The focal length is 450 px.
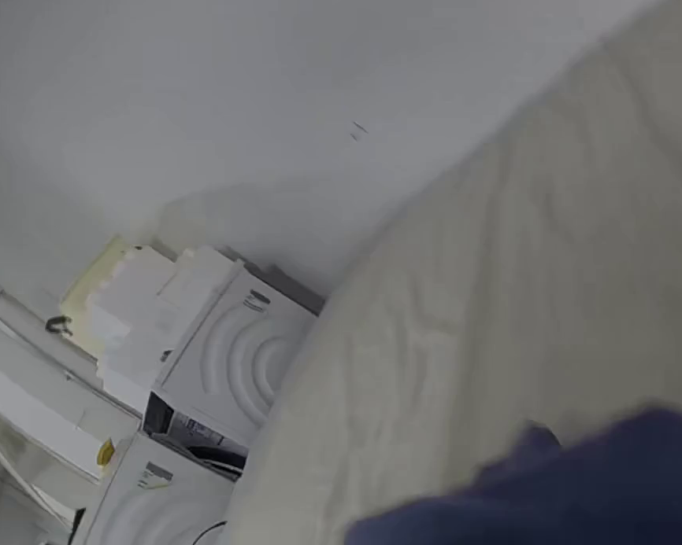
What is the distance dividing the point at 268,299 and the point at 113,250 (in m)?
0.697

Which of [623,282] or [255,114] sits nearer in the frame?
[623,282]

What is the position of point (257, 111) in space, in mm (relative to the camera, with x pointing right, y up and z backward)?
(-267, 486, -1329)

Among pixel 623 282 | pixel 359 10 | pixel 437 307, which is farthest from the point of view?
pixel 359 10

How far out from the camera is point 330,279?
1.663 meters

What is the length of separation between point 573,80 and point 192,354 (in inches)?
46.06

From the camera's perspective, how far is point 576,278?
0.240 m

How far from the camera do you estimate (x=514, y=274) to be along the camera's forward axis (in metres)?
0.316

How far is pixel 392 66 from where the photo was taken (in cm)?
112.0

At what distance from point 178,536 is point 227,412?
37.3 centimetres

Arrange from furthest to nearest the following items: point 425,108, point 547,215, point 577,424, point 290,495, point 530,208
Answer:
point 425,108
point 290,495
point 530,208
point 547,215
point 577,424

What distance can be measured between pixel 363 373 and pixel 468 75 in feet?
2.850

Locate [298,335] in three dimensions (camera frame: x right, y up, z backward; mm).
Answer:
(-142, -202, -1497)

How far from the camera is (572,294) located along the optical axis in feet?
0.770

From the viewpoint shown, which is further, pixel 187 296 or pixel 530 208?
pixel 187 296

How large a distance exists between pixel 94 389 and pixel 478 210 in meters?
2.028

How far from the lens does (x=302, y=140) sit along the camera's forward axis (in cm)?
134.3

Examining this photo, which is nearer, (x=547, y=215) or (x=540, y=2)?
(x=547, y=215)

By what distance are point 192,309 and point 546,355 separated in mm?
1367

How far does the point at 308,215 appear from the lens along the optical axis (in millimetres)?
1515

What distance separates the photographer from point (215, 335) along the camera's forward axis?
1.368 metres

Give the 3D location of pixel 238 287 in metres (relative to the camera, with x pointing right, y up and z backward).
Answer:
(-0.346, -0.038, -1.520)

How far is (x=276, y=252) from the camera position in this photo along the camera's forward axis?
1.660 metres
